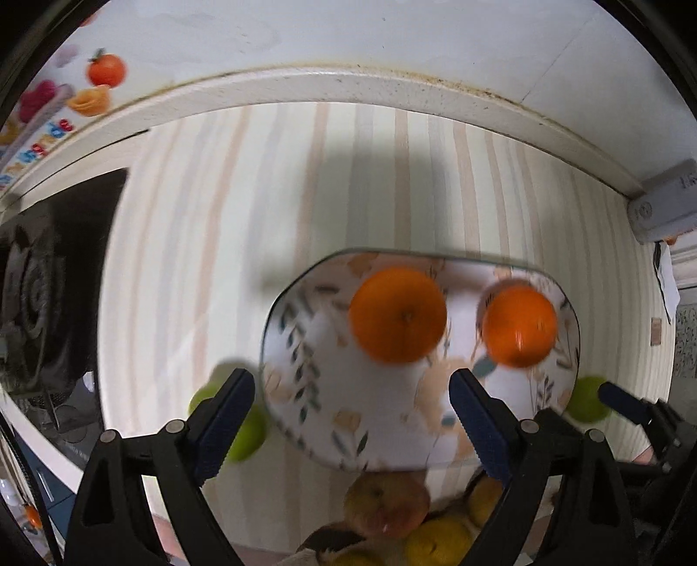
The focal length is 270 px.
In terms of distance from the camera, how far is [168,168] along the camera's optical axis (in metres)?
0.209

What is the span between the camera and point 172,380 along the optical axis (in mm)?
191

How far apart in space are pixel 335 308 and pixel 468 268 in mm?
105

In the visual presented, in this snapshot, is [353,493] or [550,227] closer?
[353,493]

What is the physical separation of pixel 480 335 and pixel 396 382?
80 millimetres

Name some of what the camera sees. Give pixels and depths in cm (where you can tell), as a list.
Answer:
- floral plate (304, 392): 18.5 cm
- black stove (44, 282)
- apple (386, 503): 14.1 cm

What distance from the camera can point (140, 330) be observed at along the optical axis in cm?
19.4

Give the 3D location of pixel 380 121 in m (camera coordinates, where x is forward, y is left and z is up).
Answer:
(0.224, -0.030, 0.175)

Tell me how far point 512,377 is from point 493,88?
286 millimetres

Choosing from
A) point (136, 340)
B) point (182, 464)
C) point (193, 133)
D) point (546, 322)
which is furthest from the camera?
point (193, 133)

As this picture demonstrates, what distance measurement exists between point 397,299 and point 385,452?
0.119 metres

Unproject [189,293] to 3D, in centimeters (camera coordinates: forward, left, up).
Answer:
(20.0, 13.8, 0.2)

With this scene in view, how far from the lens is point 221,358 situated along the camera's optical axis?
0.644 ft

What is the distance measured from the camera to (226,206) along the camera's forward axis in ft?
0.684

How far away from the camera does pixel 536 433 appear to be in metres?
0.060

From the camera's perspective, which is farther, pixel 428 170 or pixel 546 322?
pixel 428 170

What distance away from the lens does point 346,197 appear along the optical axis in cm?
21.4

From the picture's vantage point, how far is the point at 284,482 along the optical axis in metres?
0.188
